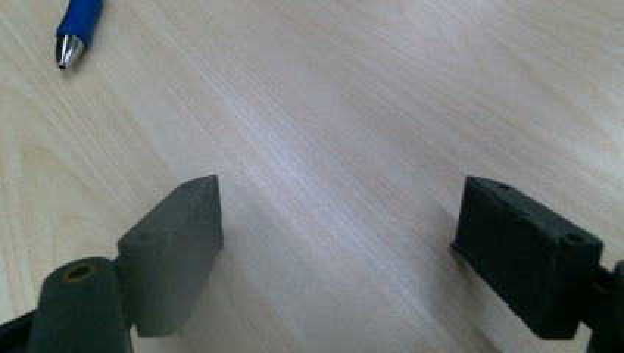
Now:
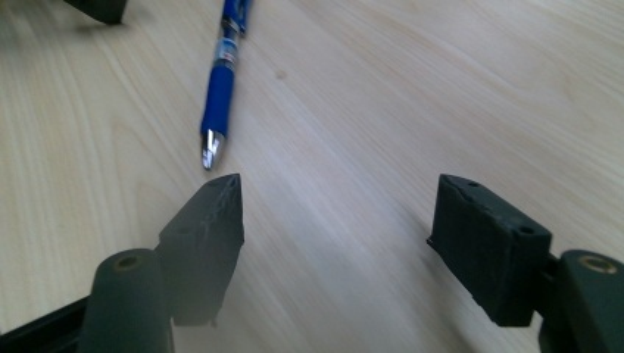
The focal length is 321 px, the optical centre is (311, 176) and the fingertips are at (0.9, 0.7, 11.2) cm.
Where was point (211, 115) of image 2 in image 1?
[70, 19]
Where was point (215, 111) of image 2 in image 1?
[76, 16]
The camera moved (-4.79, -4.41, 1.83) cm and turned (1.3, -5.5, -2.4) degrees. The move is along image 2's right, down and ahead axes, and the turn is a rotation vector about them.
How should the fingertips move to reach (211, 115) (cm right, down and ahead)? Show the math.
In image 1: (70, 19)
Lens distortion: small
Without the rotation = (70, 19) rotated by (-1.3, 5.5, 2.4) degrees = (123, 29)
Parallax in x = 123 - 211 = -88 px
Pixels from centre = 123 - 311 = -188 px
Depth = (focal length · move right - pixels from centre · move ahead) / parallax = (321 · (-4.79) - (-188) · 1.83) / (-88) = (-1537.59 - (-344.04)) / (-88) = -1193.55 / (-88) = 13.6 cm
Right of the camera = (x - centre x) · depth / focal length = (211 - 311) · 13.6 / 321 = -4.2 cm
Down from the camera = (y - centre y) · depth / focal length = (115 - 176) · 13.6 / 321 = -2.6 cm
From the fingertips = (right, down, depth) - fingertips = (-4.2, -2.6, 13.6) - (0.9, 0.7, 11.2) = (-5.1, -3.3, 2.4) cm
If I closed now, would that point be between the fingertips? no
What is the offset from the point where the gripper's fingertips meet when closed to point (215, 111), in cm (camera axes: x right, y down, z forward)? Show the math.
In image 1: (76, 16)
Lens distortion: small
Without the rotation = (76, 16) rotated by (-1.3, 5.5, 2.4) degrees = (129, 26)
Parallax in x = 129 - 215 = -86 px
Pixels from centre = 129 - 311 = -182 px
Depth = (focal length · move right - pixels from centre · move ahead) / parallax = (321 · (-4.79) - (-182) · 1.83) / (-86) = (-1537.59 - (-333.06)) / (-86) = -1204.53 / (-86) = 14.0 cm
Right of the camera = (x - centre x) · depth / focal length = (215 - 311) · 14.0 / 321 = -4.2 cm
Down from the camera = (y - centre y) · depth / focal length = (111 - 176) · 14.0 / 321 = -2.8 cm
From the fingertips = (right, down, depth) - fingertips = (-4.2, -2.8, 14.0) - (0.9, 0.7, 11.2) = (-5.1, -3.5, 2.8) cm
If I closed now, would that point be between the fingertips? no
